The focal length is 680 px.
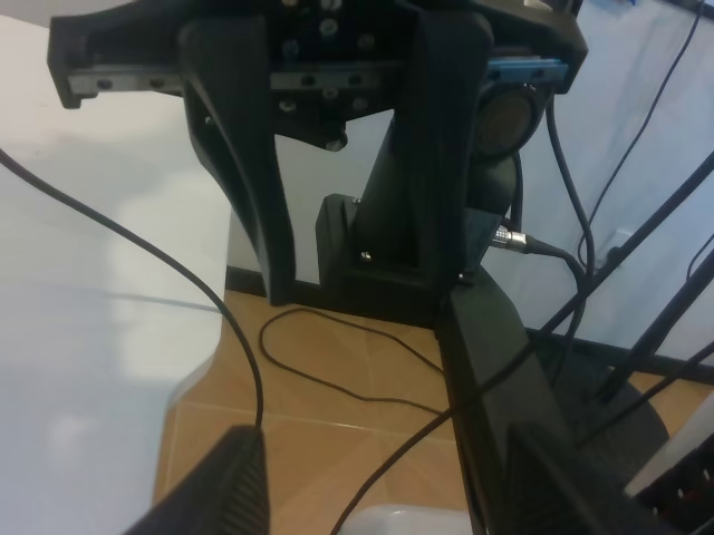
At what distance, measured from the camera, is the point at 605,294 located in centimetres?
204.5

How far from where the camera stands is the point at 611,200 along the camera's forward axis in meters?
1.759

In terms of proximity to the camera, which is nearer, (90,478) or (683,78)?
(90,478)

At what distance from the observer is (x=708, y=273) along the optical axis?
1.743 meters

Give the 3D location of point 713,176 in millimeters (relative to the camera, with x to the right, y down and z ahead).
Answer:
(909, -221, 1741)

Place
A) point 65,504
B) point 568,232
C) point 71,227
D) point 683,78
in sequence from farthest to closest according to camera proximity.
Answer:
point 568,232 → point 683,78 → point 71,227 → point 65,504

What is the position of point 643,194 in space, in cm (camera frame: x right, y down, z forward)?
(73.7, -17.8, 175.6)

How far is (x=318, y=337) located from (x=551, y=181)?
2.305ft

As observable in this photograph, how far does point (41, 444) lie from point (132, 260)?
0.123 m

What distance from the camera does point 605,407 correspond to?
204.0cm

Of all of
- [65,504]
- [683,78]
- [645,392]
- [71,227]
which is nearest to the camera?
[65,504]

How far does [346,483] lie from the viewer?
142.3 centimetres

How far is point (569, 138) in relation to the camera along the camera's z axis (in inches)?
62.80

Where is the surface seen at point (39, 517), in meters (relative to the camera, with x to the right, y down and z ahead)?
(-0.120, 0.097, 0.260)

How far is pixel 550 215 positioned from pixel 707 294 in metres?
0.674

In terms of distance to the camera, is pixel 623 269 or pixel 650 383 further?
pixel 650 383

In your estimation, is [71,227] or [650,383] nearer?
[71,227]

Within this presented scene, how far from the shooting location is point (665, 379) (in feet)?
7.185

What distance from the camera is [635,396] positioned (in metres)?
2.133

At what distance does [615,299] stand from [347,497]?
110.3 cm

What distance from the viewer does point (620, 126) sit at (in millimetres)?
1586

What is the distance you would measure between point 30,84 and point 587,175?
1.460 m

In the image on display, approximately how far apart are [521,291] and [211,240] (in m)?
1.625
